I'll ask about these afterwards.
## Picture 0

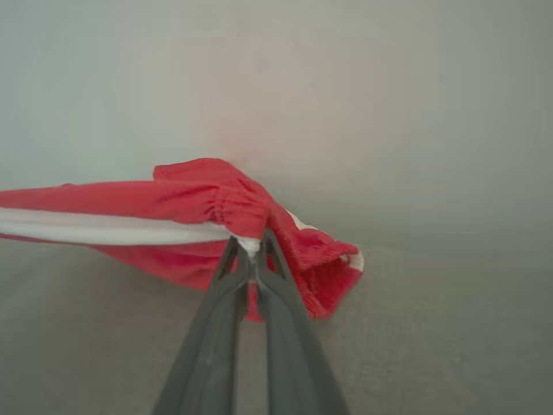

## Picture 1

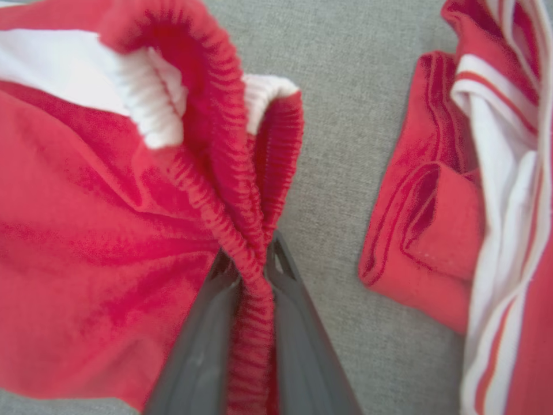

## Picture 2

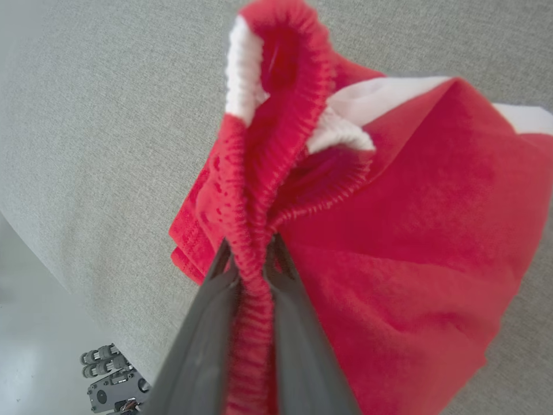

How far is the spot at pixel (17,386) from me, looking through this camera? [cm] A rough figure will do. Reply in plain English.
76 cm, roughly.

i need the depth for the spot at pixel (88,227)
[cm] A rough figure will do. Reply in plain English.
23 cm, roughly.

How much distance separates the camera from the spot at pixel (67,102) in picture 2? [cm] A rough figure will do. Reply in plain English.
Close to 24 cm.

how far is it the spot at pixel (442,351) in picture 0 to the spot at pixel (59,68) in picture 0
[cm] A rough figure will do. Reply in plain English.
Looks like 57 cm.

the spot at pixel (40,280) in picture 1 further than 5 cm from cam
Yes.

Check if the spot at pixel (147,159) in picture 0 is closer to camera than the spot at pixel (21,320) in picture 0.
No.

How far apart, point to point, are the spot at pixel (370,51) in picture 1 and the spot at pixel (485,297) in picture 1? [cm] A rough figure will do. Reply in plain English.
Straight line: 11 cm.

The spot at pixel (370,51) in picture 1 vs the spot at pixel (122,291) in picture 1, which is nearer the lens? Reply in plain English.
The spot at pixel (122,291) in picture 1 is nearer the lens.

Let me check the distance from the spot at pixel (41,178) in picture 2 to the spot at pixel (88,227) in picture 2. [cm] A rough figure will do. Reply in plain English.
It comes to 9 cm.

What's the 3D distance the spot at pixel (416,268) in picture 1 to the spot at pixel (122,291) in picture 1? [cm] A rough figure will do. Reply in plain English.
Approximately 10 cm.

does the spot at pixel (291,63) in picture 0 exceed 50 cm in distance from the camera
No.

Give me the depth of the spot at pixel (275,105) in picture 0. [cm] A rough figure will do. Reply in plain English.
I'd estimate 31 cm.

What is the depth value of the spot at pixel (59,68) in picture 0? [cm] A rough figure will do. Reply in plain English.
39 cm from the camera.

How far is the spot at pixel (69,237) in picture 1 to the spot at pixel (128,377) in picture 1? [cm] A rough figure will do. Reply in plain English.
Roughly 6 cm.

